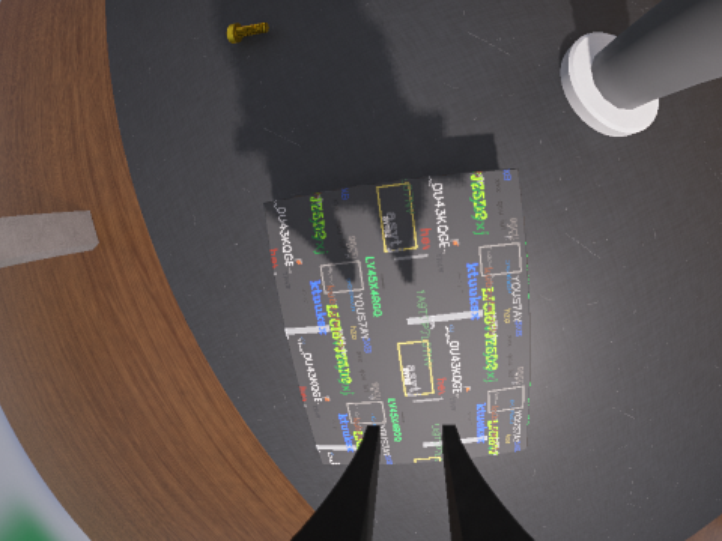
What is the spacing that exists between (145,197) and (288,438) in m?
0.276

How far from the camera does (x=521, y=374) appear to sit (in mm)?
196

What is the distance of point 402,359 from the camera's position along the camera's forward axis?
0.685ft

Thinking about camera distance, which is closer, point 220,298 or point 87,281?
point 220,298

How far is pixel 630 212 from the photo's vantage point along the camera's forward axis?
0.676 ft

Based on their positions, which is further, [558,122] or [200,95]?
[200,95]

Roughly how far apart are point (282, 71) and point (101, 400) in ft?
5.973

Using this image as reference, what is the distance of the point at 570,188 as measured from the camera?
0.704 ft

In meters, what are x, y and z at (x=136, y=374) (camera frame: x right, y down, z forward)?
(-0.964, 0.431, 1.156)

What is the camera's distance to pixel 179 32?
0.251 meters

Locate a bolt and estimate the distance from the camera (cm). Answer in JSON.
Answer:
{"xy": [239, 32], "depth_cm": 22.8}

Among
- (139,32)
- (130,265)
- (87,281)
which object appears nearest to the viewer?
(139,32)

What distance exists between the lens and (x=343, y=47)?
0.228 m

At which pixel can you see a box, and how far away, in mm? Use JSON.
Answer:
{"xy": [408, 313], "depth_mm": 203}

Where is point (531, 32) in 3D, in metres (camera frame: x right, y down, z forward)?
(0.131, -0.196, 0.197)

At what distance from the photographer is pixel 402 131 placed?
232mm

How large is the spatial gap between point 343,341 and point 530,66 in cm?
25.0

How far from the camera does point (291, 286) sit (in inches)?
8.44

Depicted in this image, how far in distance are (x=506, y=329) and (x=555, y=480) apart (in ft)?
0.722
